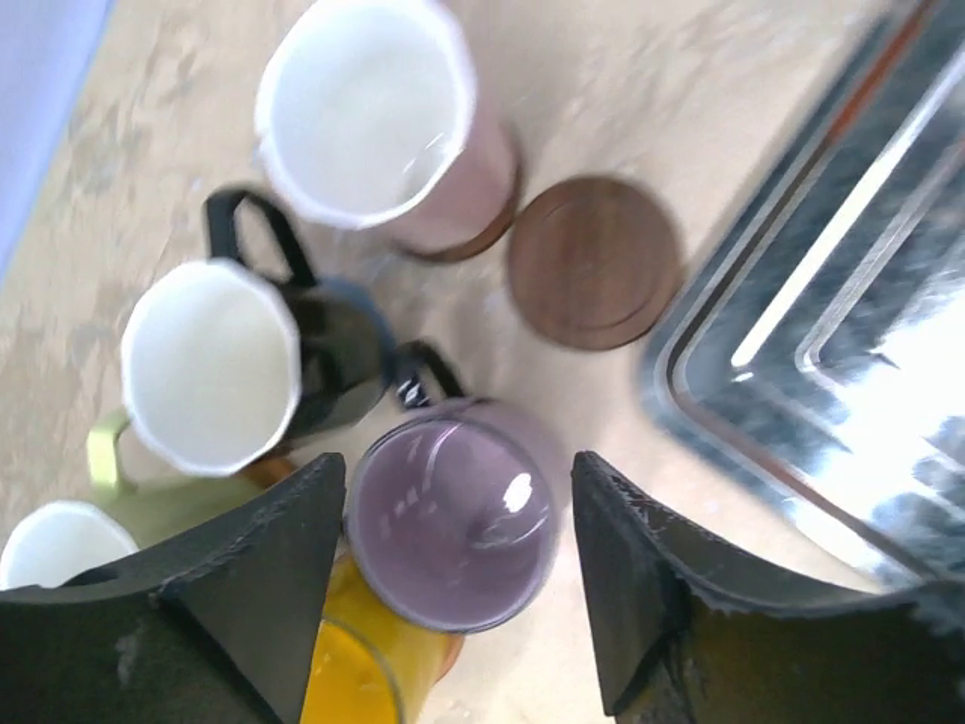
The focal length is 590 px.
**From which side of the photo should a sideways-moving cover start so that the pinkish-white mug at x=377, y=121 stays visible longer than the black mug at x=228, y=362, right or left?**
left

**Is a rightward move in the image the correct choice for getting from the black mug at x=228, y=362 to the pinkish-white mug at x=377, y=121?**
yes

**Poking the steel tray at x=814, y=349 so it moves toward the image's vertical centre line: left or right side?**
right

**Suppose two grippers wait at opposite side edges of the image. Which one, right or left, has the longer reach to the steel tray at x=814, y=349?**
left

